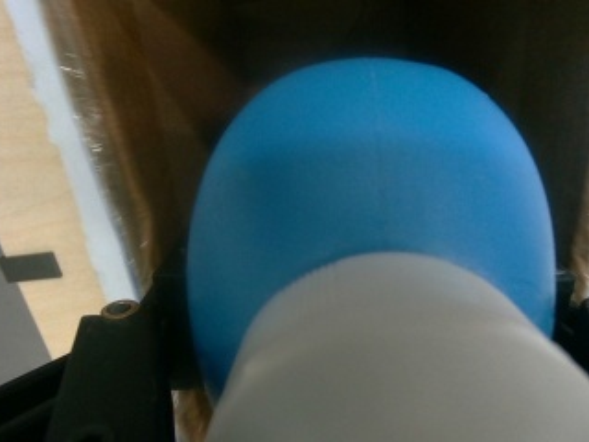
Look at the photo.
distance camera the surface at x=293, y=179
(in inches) 3 inches
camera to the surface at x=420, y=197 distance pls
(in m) 0.08 meters
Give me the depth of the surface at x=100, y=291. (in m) 0.31 meters
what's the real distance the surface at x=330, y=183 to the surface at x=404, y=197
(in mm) 14 millimeters
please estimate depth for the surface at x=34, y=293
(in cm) 32 centimeters
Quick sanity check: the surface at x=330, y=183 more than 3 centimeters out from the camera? yep
